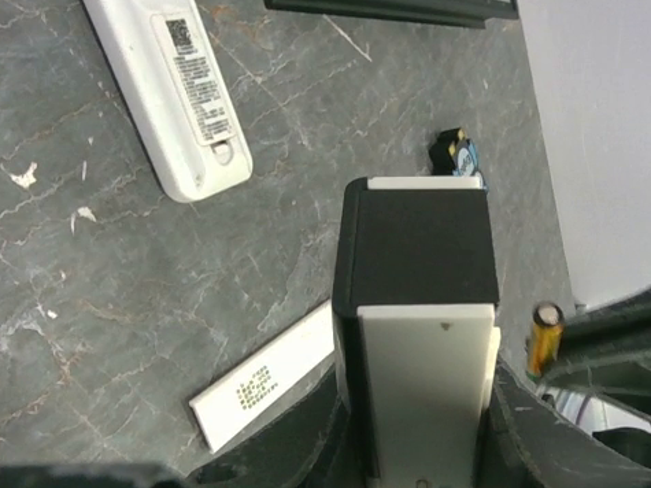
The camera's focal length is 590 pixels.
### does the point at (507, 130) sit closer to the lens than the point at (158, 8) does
no

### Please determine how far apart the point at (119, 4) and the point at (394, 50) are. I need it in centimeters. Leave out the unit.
23.8

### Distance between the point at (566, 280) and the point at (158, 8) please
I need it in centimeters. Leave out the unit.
62.9

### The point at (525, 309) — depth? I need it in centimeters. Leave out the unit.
61.6

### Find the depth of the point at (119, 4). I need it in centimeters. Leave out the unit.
25.9

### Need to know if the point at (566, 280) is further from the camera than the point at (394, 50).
yes

